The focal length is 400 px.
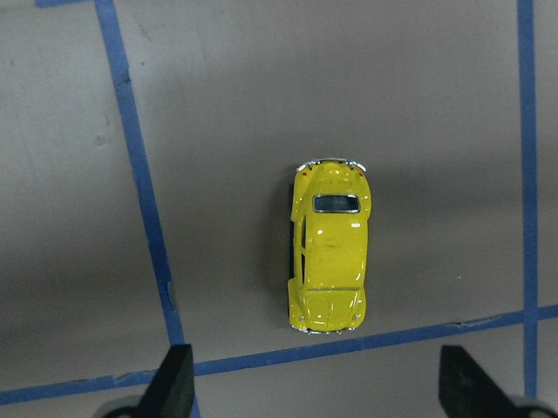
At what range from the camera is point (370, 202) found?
20.7cm

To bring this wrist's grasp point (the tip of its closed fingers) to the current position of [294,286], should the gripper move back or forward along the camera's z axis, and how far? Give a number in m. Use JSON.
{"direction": "forward", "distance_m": 0.061}

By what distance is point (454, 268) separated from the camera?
242mm

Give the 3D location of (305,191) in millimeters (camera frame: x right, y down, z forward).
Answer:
(12, -9, 208)

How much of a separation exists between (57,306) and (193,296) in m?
0.080

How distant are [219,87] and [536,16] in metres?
0.173

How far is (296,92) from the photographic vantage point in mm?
213

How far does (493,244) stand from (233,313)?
0.528 feet

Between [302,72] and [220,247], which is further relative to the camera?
[220,247]

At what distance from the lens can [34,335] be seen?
0.241m

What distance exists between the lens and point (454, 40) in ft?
0.691

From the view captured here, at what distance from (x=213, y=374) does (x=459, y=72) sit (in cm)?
22.7

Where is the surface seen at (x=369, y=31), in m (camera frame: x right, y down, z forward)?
(0.045, -0.091, 0.208)

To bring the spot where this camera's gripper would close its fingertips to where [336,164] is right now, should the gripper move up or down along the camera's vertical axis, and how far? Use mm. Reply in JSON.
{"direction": "up", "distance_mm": 81}

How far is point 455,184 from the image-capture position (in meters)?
0.229

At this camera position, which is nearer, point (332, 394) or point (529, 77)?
point (529, 77)

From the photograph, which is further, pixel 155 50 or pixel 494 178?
pixel 494 178

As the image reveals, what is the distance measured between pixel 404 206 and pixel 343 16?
4.24 inches

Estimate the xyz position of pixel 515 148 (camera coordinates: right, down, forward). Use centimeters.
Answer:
(13.0, -3.4, 22.6)

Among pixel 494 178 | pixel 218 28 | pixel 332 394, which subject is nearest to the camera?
pixel 218 28

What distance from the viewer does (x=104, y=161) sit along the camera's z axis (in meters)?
0.218

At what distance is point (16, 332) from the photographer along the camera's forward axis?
0.240 m

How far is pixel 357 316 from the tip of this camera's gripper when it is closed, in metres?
0.062

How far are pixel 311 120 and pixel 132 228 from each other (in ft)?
0.385

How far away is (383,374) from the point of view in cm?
25.7

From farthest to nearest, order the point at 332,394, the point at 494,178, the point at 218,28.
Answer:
1. the point at 332,394
2. the point at 494,178
3. the point at 218,28

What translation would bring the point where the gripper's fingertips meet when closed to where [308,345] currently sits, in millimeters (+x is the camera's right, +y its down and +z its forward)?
(4, 27, 90)
